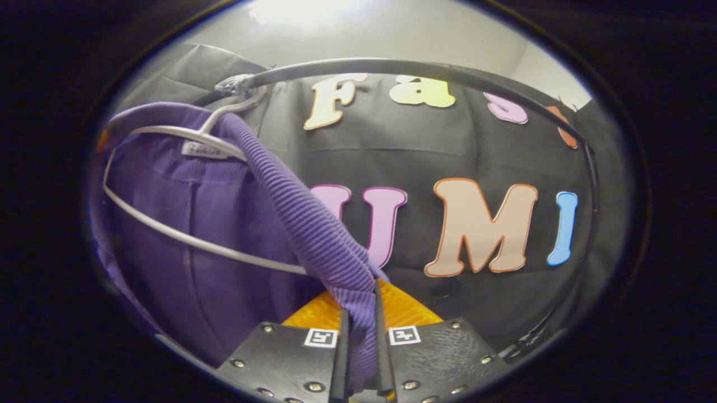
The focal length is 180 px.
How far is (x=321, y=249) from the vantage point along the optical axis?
0.105m

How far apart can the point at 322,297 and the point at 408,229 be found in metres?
0.406

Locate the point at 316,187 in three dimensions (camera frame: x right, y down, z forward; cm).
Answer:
(-14.4, -7.0, 57.8)

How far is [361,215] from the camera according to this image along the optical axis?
0.527 m

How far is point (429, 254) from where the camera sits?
45.3cm

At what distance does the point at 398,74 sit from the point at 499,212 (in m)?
0.714

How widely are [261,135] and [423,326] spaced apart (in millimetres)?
850

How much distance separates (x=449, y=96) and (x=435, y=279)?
2.319 feet

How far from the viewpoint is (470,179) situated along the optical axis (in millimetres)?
442

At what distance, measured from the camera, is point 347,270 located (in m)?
0.108

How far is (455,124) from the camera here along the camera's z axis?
1.542 feet

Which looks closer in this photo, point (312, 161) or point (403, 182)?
point (403, 182)

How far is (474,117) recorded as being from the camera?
1.494 feet

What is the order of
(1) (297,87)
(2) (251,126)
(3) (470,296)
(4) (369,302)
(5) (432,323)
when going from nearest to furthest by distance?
1. (5) (432,323)
2. (4) (369,302)
3. (3) (470,296)
4. (2) (251,126)
5. (1) (297,87)

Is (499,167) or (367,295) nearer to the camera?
(367,295)

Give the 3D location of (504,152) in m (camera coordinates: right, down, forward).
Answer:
(0.479, -0.200, 0.418)

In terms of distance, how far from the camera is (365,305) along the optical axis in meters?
0.098

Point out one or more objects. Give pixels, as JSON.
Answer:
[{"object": "white hanger", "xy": [196, 136]}]
